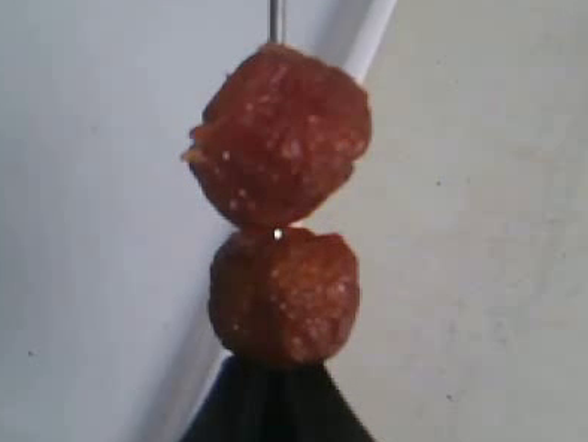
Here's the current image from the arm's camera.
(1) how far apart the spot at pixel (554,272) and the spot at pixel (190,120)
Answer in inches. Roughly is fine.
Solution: 4
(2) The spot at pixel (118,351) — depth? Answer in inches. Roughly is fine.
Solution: 8
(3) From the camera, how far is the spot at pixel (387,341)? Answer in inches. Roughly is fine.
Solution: 8
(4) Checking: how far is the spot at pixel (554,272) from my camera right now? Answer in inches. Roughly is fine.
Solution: 8
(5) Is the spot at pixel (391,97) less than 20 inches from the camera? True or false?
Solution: True
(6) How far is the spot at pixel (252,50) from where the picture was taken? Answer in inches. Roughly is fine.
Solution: 9
